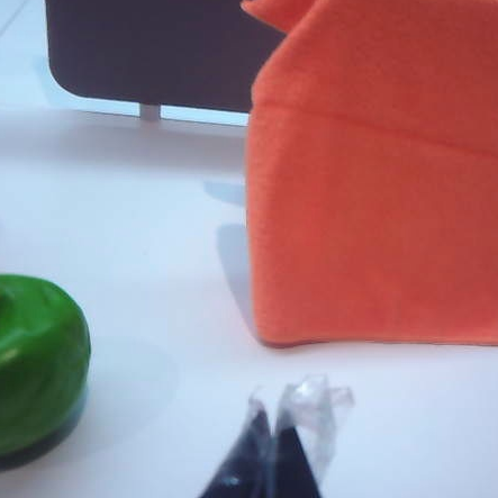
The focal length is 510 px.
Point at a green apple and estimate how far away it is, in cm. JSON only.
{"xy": [14, 363], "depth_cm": 20.8}
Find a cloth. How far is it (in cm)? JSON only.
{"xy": [413, 183], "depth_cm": 34.6}
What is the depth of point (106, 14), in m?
0.518
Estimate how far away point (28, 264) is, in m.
0.353
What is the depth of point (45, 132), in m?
0.518
